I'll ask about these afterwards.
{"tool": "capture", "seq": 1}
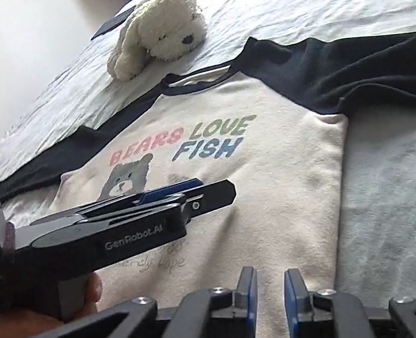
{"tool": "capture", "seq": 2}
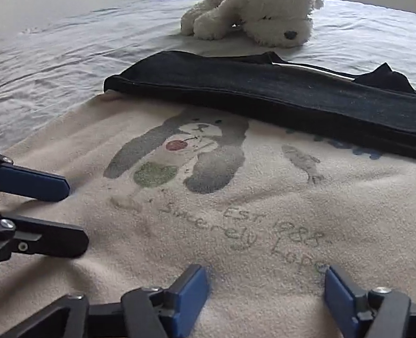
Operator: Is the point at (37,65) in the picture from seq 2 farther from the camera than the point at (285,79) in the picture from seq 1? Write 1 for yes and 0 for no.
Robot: 1
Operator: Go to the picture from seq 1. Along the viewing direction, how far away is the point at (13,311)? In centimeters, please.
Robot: around 18.1 cm
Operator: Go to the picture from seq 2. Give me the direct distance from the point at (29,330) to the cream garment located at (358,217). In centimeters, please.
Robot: around 17.0 cm
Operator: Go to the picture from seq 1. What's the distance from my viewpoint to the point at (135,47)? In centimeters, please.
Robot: around 64.1 cm
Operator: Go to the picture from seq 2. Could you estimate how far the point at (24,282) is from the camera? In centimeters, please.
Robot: around 16.0 cm
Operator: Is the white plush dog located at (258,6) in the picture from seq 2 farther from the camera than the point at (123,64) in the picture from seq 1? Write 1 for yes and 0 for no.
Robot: 0
